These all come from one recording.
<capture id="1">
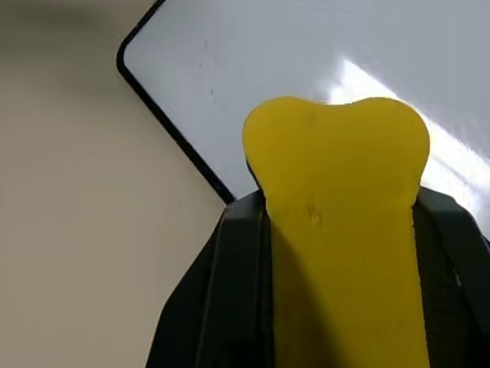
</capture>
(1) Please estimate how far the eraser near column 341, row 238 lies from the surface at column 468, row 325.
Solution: 2.7 cm.
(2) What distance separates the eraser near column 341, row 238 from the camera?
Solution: 8.5 cm.
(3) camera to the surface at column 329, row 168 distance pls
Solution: 9.1 cm.
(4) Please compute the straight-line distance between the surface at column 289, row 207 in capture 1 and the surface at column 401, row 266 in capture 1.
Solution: 2.2 cm.
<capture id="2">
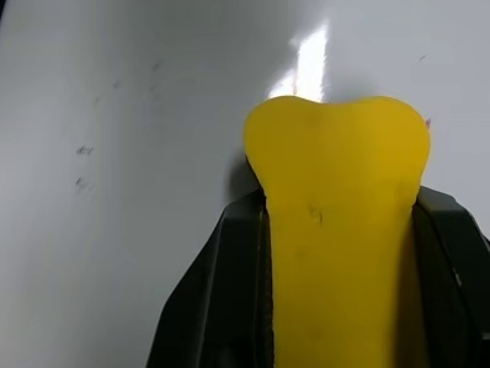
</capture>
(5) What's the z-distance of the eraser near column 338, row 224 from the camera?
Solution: 8.6 cm.
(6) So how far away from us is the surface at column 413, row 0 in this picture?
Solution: 11.9 cm.
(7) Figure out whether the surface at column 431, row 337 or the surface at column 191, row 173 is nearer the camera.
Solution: The surface at column 431, row 337.
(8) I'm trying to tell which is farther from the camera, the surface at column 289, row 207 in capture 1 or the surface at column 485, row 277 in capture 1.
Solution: The surface at column 289, row 207 in capture 1.
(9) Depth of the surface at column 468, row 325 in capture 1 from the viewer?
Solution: 6.4 cm.
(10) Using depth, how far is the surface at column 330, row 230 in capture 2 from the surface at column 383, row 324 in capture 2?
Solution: 1.8 cm.
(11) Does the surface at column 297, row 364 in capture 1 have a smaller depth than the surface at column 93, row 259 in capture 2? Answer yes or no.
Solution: Yes.
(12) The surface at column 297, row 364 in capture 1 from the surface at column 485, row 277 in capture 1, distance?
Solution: 3.3 cm.
